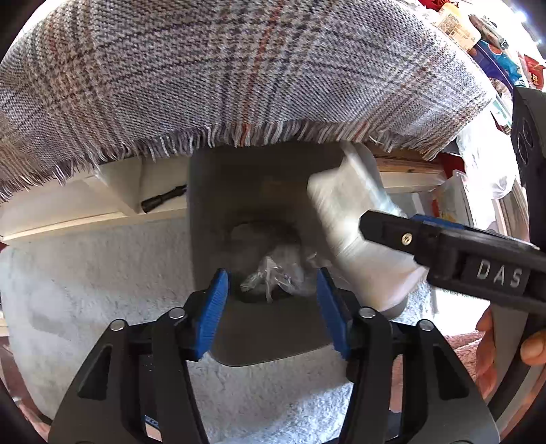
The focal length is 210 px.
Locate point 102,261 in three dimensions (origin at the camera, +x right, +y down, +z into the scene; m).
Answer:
(-0.337, 0.082, 0.308)

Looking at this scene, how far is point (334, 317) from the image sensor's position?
8.1 centimetres

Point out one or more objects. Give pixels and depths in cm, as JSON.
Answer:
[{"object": "low wooden bench", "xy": [410, 171], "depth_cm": 47.6}, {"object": "plaid cloth", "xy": [239, 75], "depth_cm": 10.6}, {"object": "grey trash bin", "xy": [218, 191], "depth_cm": 16.3}]

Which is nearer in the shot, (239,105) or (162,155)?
(239,105)

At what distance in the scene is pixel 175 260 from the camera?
0.344 meters

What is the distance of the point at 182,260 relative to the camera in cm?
34.8

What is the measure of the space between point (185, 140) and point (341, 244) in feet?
0.498

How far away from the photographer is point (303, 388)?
0.318m

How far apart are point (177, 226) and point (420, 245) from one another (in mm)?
369

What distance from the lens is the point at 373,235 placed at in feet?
0.372

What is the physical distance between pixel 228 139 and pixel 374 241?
0.139m

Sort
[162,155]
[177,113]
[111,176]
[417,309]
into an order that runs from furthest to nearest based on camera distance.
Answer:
[417,309] > [111,176] > [162,155] > [177,113]

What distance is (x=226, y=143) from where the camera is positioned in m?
0.172

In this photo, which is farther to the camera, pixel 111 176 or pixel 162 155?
pixel 111 176

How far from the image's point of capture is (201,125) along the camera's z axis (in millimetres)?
142

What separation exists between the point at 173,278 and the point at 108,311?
0.171 m

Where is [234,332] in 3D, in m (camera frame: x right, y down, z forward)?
(-0.028, 0.080, 0.135)

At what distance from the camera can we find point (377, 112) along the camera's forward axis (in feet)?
0.520
